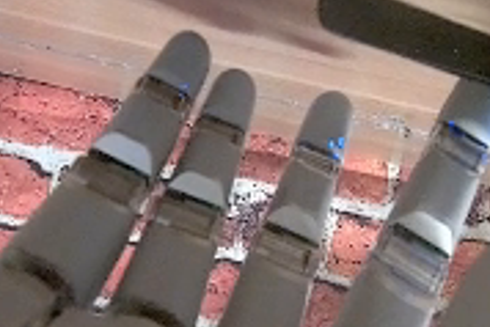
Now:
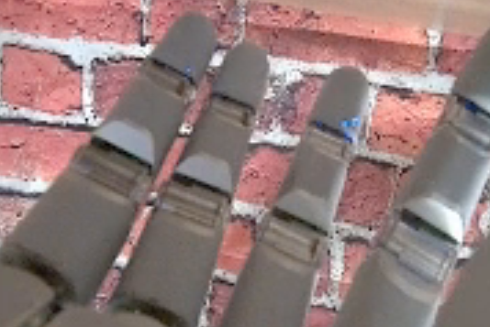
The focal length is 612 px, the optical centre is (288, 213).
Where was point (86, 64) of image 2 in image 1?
[55, 171]
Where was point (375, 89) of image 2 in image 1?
[336, 215]
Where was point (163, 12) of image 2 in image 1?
hidden
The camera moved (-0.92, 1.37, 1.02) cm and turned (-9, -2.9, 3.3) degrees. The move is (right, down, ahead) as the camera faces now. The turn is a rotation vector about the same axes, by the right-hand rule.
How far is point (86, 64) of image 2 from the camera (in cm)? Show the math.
Match in image 1: (55, 171)
Lens distortion: small, but non-square pixels can throw off triangulation
Estimated depth: about 61.9 cm
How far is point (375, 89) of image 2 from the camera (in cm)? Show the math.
Match in image 1: (336, 215)
Lens distortion: small, but non-square pixels can throw off triangulation
Estimated depth: about 59.4 cm
